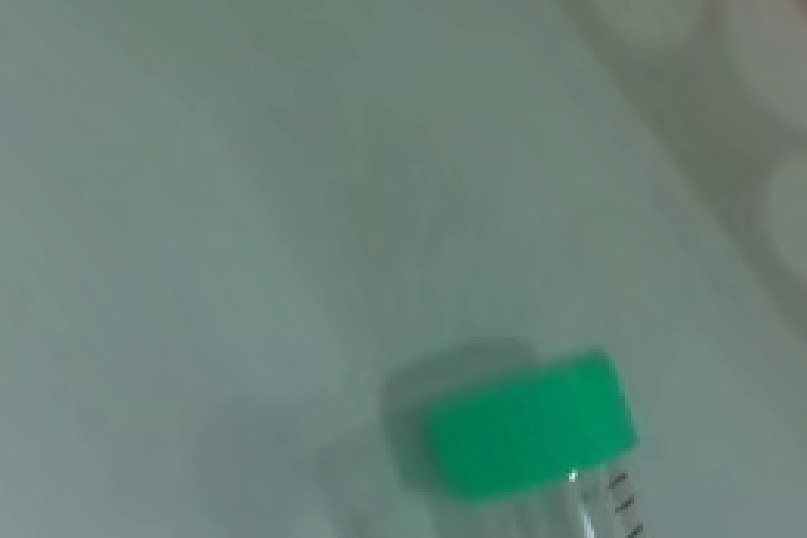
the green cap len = 2.2 cm
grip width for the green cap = 1.2 cm
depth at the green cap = 19.7 cm
